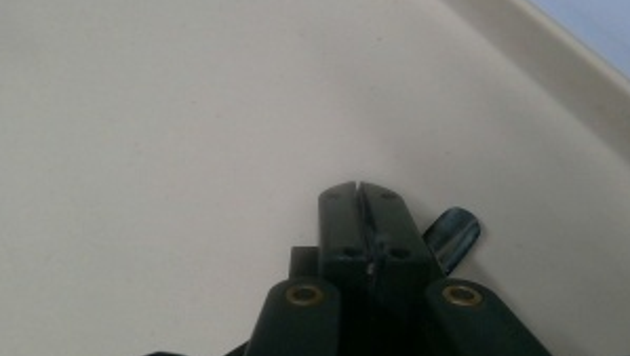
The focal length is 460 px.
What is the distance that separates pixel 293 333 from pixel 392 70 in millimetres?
89

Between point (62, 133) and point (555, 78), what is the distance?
145 mm

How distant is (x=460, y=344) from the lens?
0.196ft

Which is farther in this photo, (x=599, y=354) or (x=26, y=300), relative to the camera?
(x=26, y=300)

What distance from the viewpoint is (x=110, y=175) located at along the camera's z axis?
13.7 centimetres

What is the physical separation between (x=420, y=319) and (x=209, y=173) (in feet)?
0.256

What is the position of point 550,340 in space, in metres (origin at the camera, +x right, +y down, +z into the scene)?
(0.050, 0.035, 0.096)

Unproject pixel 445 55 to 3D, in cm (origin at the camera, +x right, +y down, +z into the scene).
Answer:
(3.6, -3.4, 12.9)

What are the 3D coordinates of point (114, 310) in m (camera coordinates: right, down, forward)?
(-0.053, 0.035, 0.120)

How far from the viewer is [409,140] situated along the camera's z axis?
121 millimetres

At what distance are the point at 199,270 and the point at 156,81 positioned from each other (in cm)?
6.5

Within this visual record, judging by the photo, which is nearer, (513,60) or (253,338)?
(253,338)

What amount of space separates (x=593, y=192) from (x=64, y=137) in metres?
0.151

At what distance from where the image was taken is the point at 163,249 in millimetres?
124

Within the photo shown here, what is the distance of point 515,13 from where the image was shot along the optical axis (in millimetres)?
118

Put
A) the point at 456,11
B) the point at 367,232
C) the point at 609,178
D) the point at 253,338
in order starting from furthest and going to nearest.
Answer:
the point at 456,11 > the point at 609,178 > the point at 367,232 > the point at 253,338

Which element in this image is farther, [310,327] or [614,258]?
[614,258]

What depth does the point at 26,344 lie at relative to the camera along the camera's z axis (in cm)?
12.1

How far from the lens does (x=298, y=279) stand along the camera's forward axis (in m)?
0.077

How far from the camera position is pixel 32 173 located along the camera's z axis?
5.65 inches

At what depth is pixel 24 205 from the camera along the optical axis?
0.457ft

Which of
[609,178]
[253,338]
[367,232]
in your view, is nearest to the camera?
[253,338]
